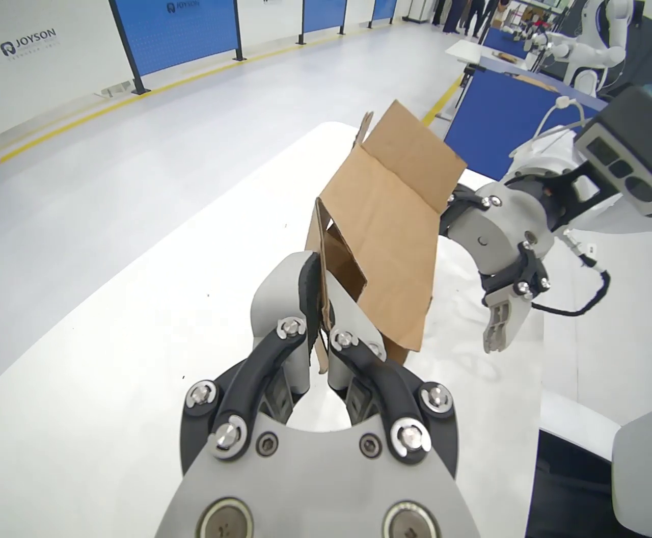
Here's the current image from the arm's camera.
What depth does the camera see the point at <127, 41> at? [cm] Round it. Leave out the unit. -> 190
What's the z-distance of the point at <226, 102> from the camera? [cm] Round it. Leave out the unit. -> 222
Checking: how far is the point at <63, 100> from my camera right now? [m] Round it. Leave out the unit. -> 1.76
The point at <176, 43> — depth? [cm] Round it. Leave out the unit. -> 225
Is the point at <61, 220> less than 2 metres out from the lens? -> Yes
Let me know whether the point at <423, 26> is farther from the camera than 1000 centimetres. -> No
